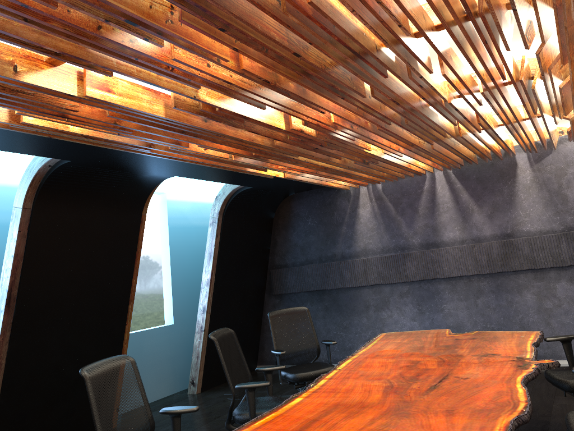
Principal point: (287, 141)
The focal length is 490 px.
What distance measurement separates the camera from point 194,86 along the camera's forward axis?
326cm

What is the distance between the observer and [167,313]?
8.35 m

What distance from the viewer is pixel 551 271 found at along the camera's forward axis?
6914mm

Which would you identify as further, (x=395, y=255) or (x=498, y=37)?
(x=395, y=255)

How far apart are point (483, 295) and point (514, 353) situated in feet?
11.8

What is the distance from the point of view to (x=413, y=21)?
2.73 meters

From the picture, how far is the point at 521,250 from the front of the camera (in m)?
7.13

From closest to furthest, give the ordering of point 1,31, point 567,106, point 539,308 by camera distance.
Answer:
point 1,31 < point 567,106 < point 539,308

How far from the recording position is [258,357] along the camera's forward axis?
9093 mm

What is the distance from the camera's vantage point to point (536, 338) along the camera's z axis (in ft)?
14.6

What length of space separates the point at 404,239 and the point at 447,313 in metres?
1.28

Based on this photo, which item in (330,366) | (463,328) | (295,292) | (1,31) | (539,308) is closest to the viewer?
(1,31)

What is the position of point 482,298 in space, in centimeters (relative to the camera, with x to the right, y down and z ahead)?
(291, 233, 732)

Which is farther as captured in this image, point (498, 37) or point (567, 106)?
point (567, 106)

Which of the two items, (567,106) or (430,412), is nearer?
(430,412)

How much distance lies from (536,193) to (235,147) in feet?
15.7

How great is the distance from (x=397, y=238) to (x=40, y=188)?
213 inches

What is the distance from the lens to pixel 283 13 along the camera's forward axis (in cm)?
248

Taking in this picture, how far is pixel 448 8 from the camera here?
8.62 ft

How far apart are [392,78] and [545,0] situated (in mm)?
1443

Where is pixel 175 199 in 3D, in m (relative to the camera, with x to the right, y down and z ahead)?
(-2.03, 1.06, 8.98)

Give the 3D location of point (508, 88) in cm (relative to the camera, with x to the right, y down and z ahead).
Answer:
(280, -67, 621)

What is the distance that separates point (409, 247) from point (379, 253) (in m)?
0.53
